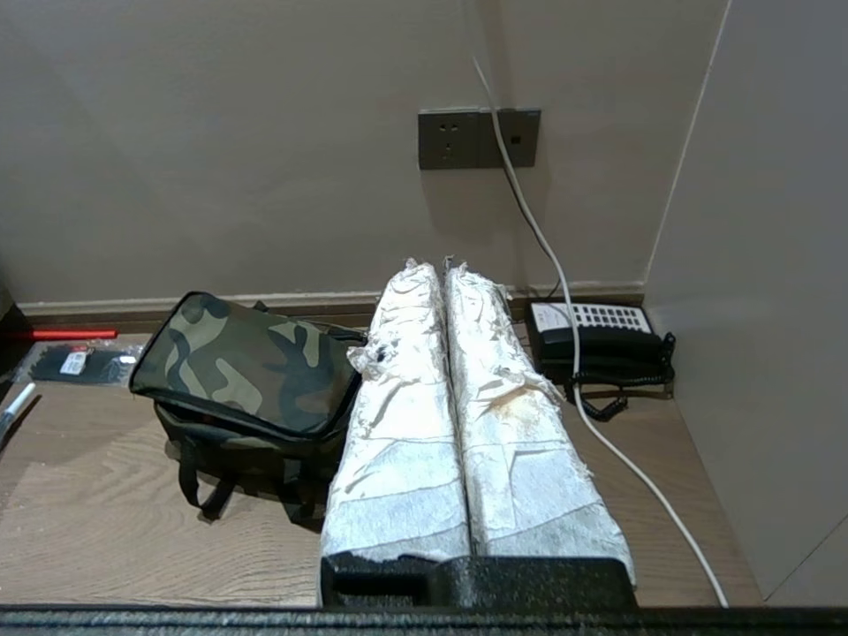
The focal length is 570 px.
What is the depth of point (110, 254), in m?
1.012
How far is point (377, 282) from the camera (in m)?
1.043
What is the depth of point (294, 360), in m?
0.801
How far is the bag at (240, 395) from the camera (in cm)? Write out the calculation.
True size ≈ 31.8 cm
Edge pixels: (205, 517), (266, 309)
Apparent size = √((266 − 205)² + (517 − 309)²) = 217 px
Depth = focal length × true size ÷ apparent size = 570 × 31.8 ÷ 217 = 83.5 cm
